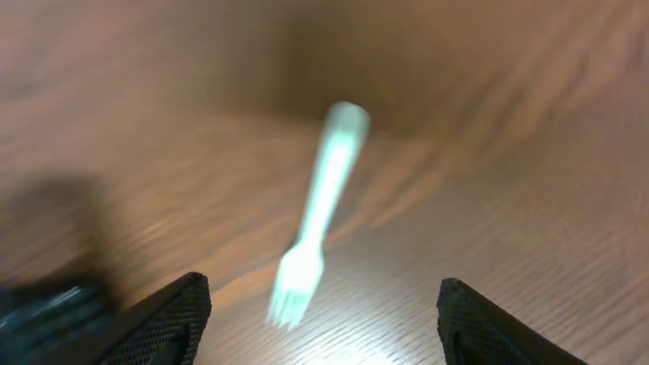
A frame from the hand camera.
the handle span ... 11 centimeters
